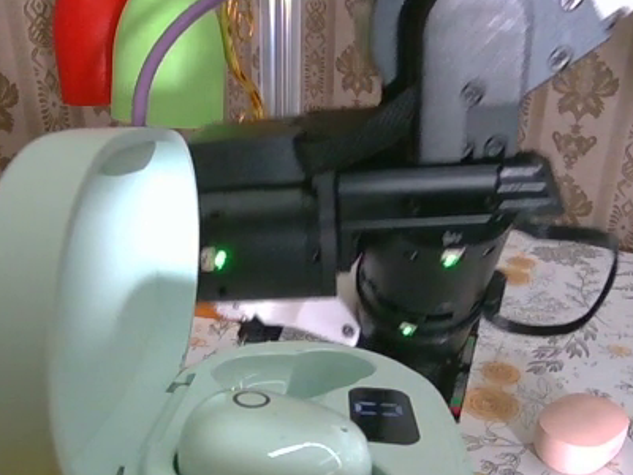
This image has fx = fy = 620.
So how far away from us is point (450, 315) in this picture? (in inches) 10.2
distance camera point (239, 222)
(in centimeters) 22.5
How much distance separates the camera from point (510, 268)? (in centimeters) 61.8
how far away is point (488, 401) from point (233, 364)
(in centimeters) 35.4
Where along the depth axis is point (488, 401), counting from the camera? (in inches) 16.1
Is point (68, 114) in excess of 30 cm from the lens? yep
